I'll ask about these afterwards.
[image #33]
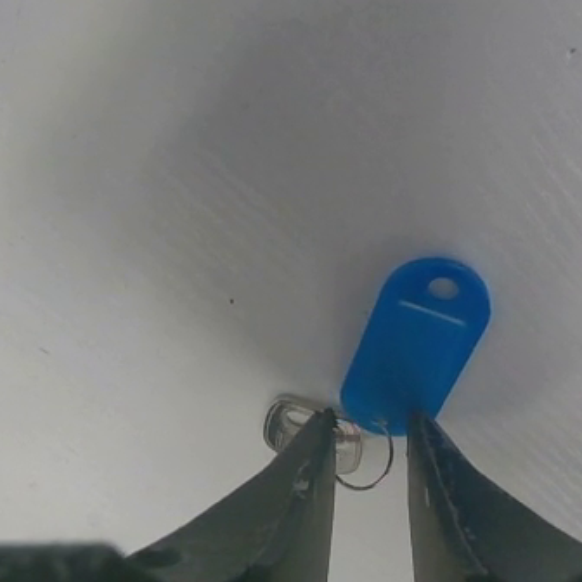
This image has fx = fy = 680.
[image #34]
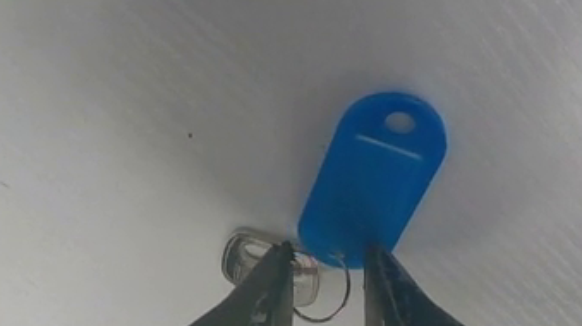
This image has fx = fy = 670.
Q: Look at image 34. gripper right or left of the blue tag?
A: Left.
